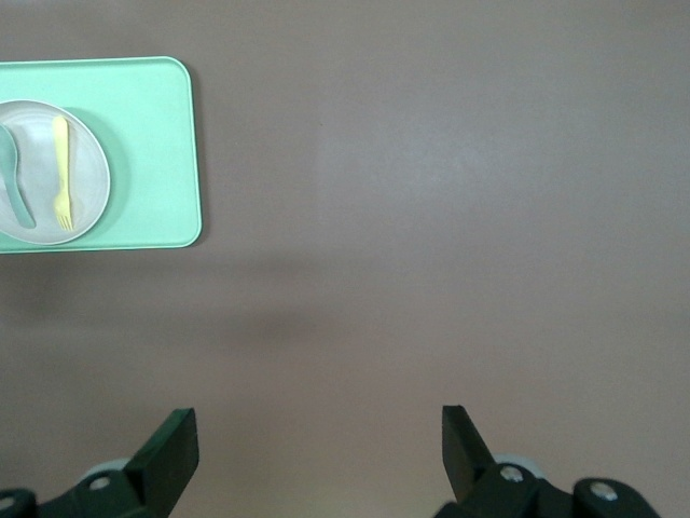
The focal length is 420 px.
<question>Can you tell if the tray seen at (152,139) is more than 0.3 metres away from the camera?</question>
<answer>yes</answer>
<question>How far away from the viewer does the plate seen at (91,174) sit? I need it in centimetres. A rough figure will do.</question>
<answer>60 centimetres</answer>
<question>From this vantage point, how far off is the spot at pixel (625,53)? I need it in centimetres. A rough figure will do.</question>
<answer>57 centimetres</answer>
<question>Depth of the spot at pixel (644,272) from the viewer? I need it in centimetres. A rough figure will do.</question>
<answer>61 centimetres</answer>
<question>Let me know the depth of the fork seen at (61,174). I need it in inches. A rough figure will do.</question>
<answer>24 inches</answer>
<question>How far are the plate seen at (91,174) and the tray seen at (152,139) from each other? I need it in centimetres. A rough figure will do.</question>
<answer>10 centimetres</answer>
